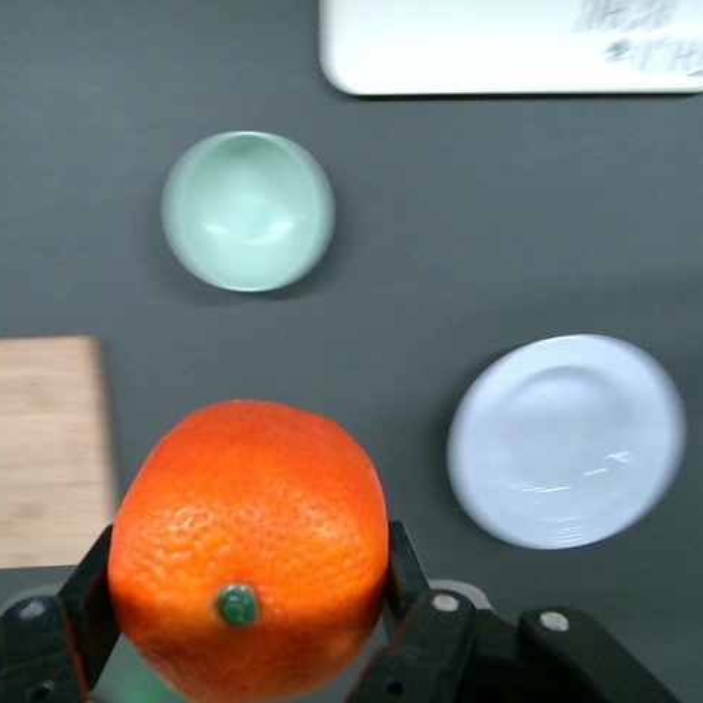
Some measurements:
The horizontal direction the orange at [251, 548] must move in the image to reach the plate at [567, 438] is right.
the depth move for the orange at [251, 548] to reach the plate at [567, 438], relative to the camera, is farther
